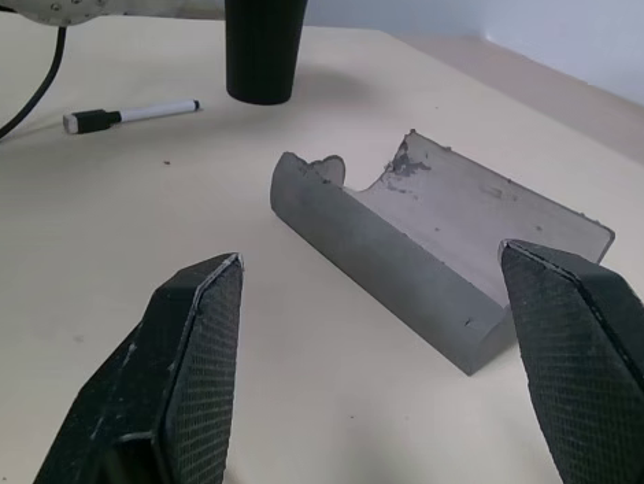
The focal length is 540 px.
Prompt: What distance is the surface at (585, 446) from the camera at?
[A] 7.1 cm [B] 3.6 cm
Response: A

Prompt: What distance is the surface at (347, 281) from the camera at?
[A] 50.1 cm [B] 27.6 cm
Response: B

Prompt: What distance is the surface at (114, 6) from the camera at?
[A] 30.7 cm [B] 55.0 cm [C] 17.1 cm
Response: A

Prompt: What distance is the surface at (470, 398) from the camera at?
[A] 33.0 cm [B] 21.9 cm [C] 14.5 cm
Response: B

